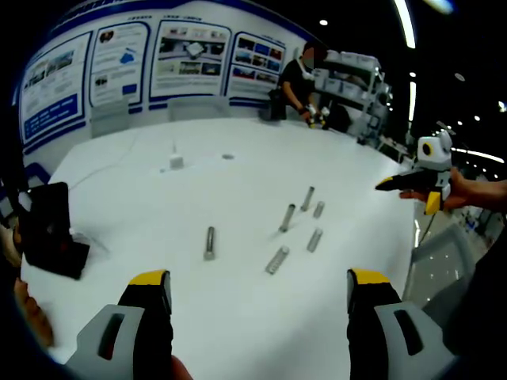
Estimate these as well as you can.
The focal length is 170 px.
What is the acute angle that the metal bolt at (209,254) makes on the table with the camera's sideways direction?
about 90 deg
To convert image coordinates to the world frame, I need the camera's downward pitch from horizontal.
about 34 deg
